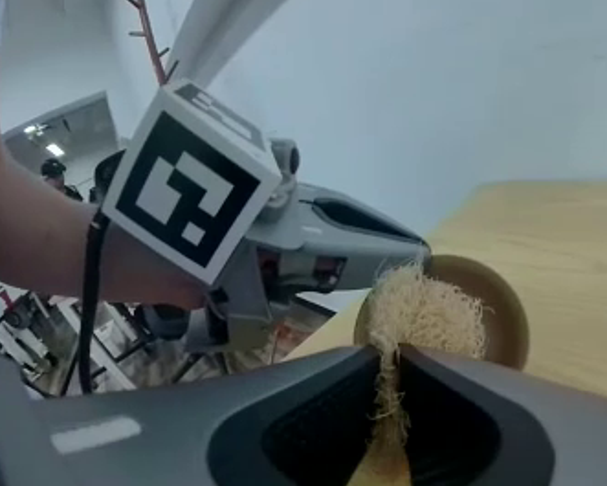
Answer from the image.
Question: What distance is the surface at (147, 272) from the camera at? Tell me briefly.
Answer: The surface at (147, 272) sits about 0.154 metres away.

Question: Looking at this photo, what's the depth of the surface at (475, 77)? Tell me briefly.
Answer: Roughly 0.368 metres from the viewpoint.

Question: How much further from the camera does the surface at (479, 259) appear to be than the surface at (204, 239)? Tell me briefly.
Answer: Roughly 0.164 metres.

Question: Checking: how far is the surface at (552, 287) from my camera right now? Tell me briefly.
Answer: It's roughly 0.194 metres from the lens.

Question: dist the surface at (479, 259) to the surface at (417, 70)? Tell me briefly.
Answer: Just about 0.406 metres.

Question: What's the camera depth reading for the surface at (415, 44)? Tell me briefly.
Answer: I'd estimate 0.427 metres.

